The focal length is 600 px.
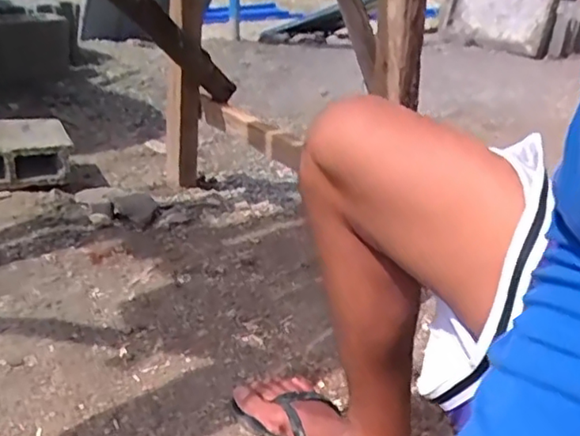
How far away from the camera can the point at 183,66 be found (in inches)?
50.10

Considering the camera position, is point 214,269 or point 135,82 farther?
point 135,82

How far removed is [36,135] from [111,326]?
0.601m

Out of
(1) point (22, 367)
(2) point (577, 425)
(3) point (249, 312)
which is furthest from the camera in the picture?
(3) point (249, 312)

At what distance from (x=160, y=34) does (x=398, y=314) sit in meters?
0.817

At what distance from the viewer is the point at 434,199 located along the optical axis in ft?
1.734

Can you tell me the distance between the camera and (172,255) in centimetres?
115.7

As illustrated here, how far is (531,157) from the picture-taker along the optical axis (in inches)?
20.80

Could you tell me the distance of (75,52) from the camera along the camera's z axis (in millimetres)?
2614

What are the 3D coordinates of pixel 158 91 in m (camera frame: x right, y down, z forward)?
(-0.481, -0.461, 2.202)

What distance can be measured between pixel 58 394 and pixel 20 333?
0.462 feet

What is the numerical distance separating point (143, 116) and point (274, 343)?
129.2cm

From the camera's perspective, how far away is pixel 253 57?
2774 millimetres

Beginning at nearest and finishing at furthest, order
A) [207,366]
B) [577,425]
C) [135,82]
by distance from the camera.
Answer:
[577,425], [207,366], [135,82]

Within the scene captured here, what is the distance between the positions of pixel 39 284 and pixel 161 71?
1487 mm

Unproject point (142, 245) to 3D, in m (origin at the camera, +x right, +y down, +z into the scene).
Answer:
(-0.291, 0.055, 1.174)

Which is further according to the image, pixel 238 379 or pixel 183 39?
pixel 183 39

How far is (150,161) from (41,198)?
1.365 feet

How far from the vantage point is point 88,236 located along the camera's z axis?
3.776ft

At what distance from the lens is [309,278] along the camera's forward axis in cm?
116.0

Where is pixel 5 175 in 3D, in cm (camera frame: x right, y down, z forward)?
(-61.5, -9.3, 127.3)

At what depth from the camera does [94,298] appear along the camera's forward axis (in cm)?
100.0

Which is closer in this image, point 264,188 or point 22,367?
point 22,367
